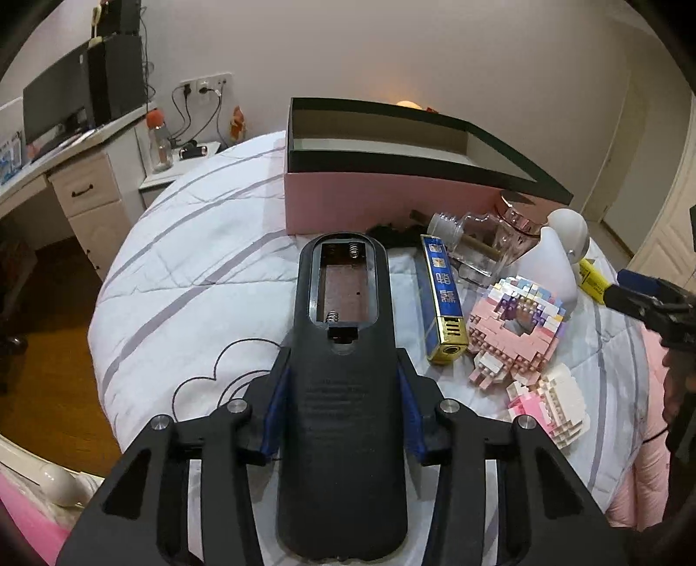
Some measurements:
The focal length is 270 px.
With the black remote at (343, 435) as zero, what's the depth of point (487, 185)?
~0.089 m.
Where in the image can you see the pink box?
(391, 204)
